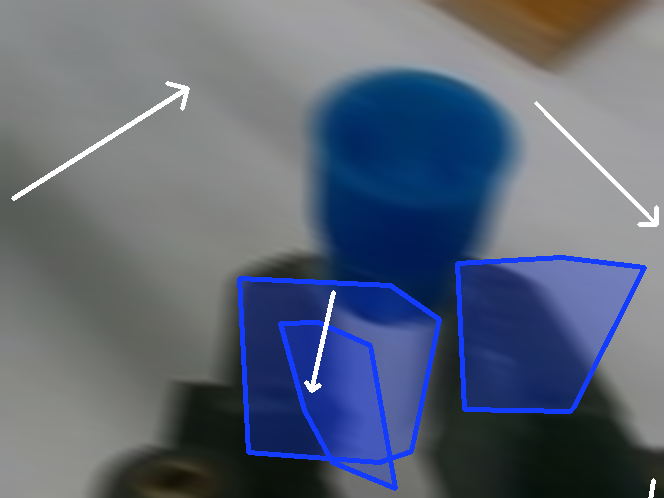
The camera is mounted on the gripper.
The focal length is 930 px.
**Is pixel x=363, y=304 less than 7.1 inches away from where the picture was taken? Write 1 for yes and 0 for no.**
1

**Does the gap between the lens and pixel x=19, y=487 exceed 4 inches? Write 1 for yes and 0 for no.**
1

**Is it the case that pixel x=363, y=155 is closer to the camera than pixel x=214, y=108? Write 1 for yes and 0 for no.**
1

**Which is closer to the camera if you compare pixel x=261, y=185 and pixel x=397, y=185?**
pixel x=397, y=185

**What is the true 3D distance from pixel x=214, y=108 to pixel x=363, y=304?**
9.3 inches

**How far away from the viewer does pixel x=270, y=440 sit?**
2.8 inches

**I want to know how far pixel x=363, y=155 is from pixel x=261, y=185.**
8.4 inches

